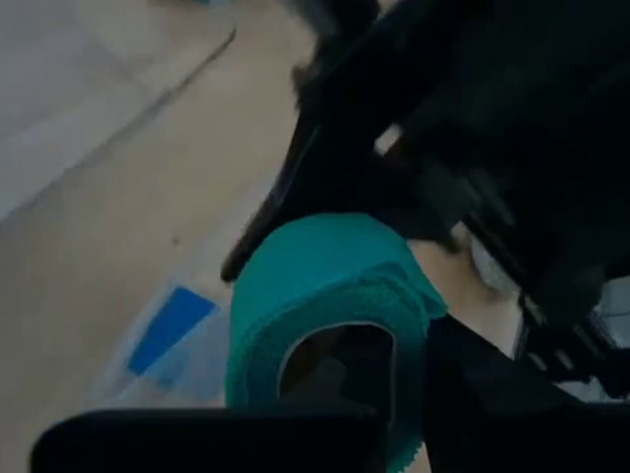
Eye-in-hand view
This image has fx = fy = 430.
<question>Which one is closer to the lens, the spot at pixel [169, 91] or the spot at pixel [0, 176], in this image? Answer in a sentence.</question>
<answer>The spot at pixel [0, 176] is the nearer one.</answer>
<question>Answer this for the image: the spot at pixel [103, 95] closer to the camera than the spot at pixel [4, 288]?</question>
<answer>no</answer>
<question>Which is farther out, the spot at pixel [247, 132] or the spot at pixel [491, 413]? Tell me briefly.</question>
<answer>Probably the spot at pixel [247, 132].</answer>
